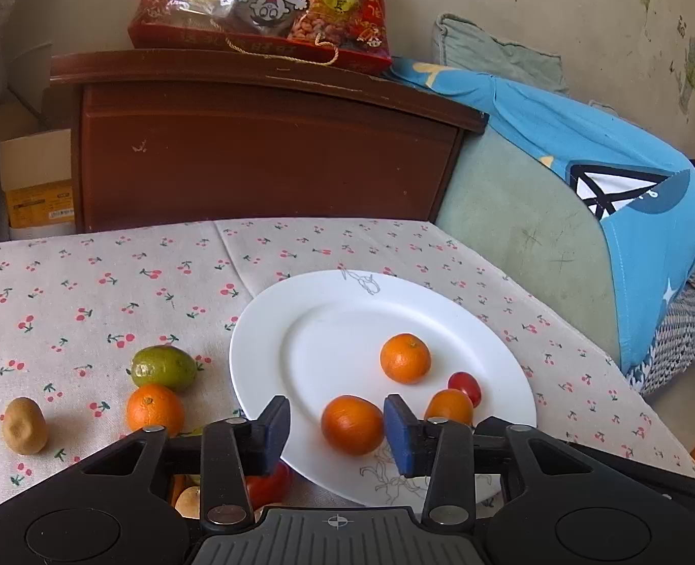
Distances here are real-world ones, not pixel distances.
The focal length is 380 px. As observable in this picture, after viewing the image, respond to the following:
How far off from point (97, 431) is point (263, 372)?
0.328 feet

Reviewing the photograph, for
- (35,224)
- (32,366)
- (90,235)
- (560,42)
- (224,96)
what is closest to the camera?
(32,366)

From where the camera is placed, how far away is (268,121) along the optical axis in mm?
351

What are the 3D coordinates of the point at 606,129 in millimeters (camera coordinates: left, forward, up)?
(-259, 295, 159)

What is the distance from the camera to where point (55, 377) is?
16.7 cm

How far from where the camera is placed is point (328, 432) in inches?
6.82

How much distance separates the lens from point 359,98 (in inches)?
14.22

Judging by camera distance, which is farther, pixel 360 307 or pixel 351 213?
pixel 351 213

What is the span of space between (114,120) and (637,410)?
1.834 feet

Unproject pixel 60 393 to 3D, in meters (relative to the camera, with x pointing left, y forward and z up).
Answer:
(0.161, 0.161, -0.059)

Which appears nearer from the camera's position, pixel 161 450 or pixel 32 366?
pixel 161 450

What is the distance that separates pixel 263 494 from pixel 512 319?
289 millimetres

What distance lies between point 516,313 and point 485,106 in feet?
0.910

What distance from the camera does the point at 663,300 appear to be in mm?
267

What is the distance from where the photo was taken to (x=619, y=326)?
0.297m

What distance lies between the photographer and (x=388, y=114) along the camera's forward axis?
1.301 feet

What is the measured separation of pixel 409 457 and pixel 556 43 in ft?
3.933

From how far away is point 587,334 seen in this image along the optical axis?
32.9 centimetres

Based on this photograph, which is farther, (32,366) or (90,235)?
(90,235)

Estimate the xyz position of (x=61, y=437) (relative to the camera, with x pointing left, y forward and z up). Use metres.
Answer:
(0.146, 0.140, -0.076)

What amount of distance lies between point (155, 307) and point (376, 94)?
29.8 cm

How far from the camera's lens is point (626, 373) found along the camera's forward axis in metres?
0.312

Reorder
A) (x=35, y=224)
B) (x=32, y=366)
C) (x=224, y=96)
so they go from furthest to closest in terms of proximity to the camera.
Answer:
(x=35, y=224) → (x=224, y=96) → (x=32, y=366)
